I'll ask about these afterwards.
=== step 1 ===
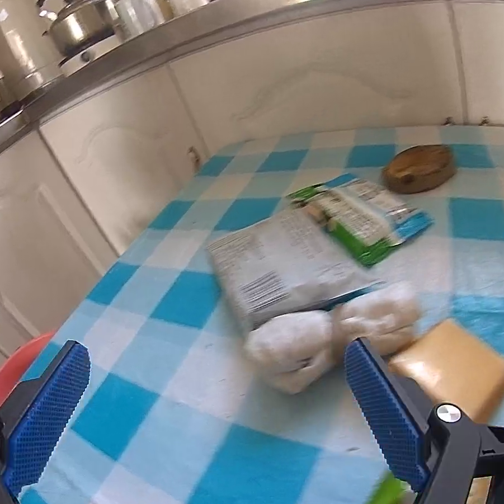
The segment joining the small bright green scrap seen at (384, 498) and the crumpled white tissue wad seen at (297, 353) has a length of 8.5 cm.
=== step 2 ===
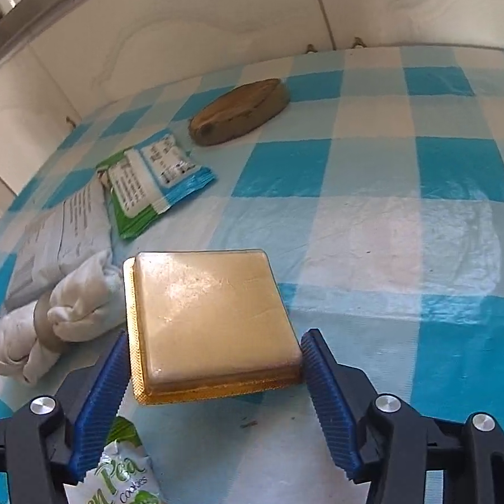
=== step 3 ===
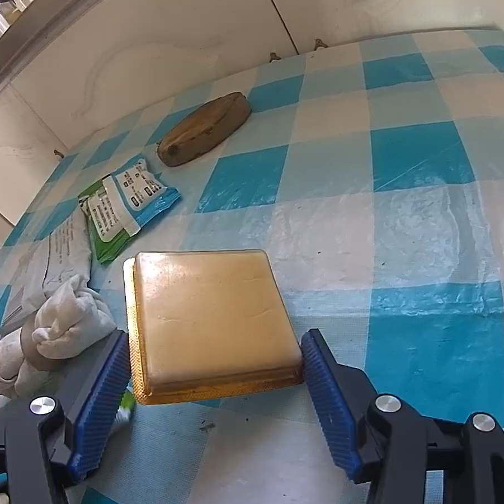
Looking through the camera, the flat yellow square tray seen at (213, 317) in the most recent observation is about 11.9 cm away.
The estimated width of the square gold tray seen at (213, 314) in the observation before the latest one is 5.6 cm.
